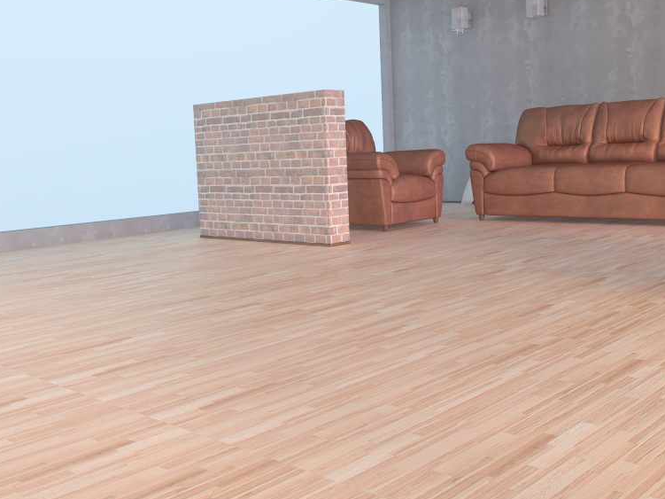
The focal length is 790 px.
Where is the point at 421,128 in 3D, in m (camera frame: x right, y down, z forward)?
(1.04, -1.41, 9.14)

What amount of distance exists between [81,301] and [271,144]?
234 cm

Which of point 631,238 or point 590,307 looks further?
point 631,238

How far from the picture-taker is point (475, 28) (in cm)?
851

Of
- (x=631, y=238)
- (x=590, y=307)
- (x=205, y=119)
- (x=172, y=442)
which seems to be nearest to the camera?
(x=172, y=442)

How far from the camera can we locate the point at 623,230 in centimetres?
559

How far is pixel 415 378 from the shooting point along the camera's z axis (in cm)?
223

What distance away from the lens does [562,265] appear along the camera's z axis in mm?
4156

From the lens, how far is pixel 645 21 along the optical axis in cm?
733

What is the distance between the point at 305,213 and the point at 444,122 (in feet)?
12.9

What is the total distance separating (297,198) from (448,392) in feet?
11.6

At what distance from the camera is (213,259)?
4.94 metres

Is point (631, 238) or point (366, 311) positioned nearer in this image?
point (366, 311)

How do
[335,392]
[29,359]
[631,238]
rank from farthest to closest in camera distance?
[631,238], [29,359], [335,392]

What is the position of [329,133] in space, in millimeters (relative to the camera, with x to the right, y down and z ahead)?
(-18, -783, 5282)

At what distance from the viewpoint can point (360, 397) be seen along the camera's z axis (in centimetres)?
208

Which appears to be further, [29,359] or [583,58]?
[583,58]

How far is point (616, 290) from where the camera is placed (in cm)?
342

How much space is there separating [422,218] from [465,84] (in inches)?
109

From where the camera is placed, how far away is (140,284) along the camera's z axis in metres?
4.05

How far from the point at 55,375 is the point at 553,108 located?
572 centimetres

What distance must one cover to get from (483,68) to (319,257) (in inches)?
178

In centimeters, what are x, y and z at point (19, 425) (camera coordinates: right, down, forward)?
(-78, 44, 195)
